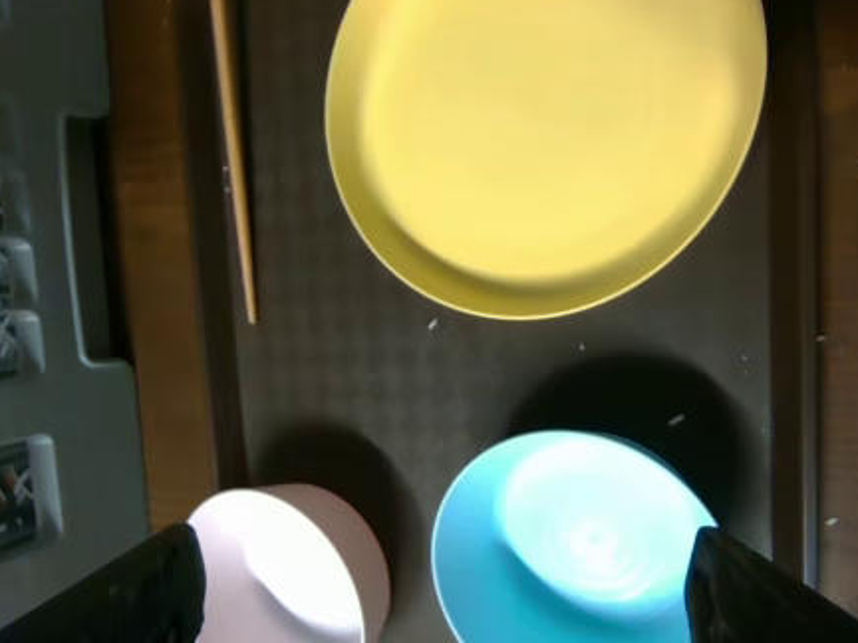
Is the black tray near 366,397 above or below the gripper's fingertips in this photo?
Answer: above
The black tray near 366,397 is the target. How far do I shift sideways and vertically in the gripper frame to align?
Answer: left by 3.8 cm, down by 9.1 cm
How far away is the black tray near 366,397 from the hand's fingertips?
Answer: 24.1 cm
